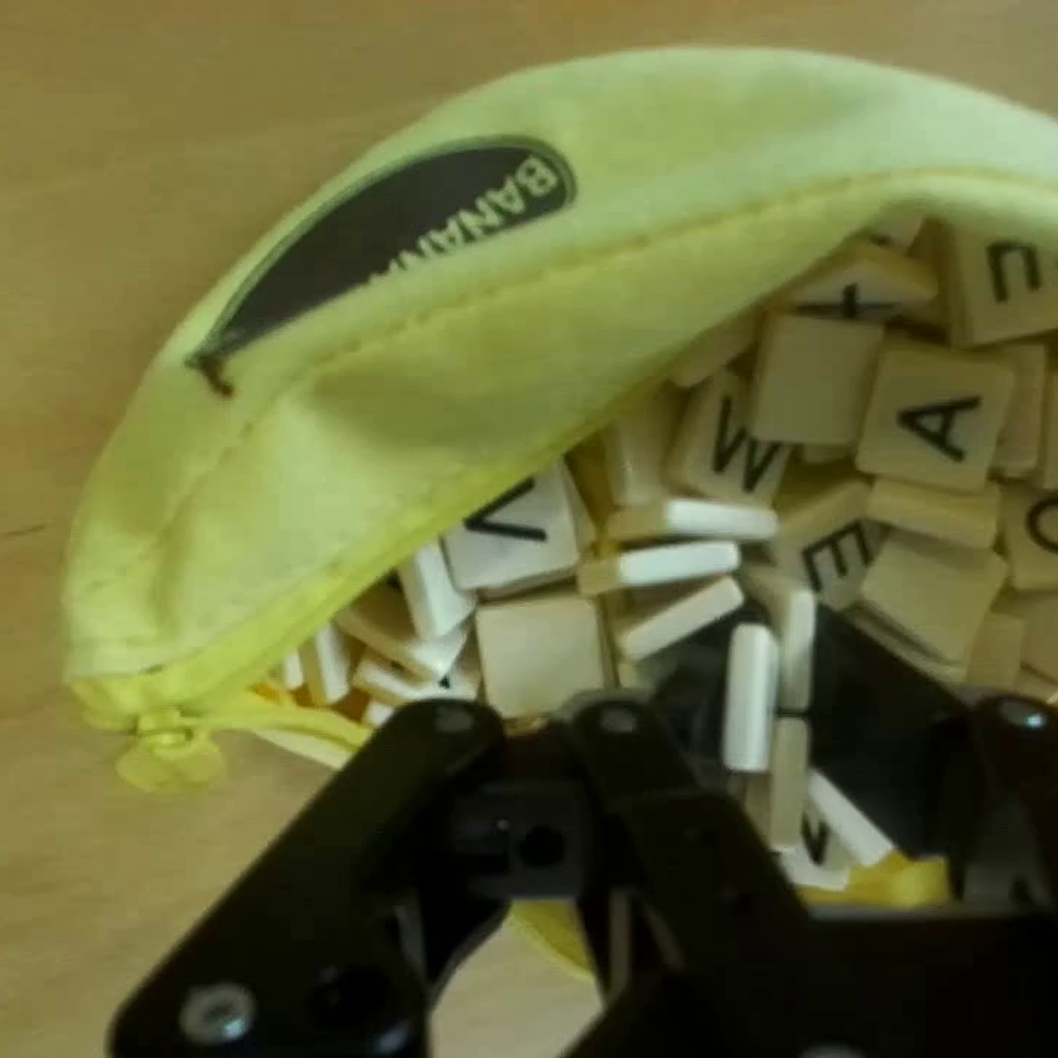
Which side should I shove the lettered tile seen at (942, 391) from, left or right, so it slides out of the frame across the closer side edge?
(A) left
(B) right
Answer: (A)
Which half of the photo would a careless crop have to discard to lose the lettered tile seen at (942, 391), left or right?
(A) right
(B) left
Answer: (A)
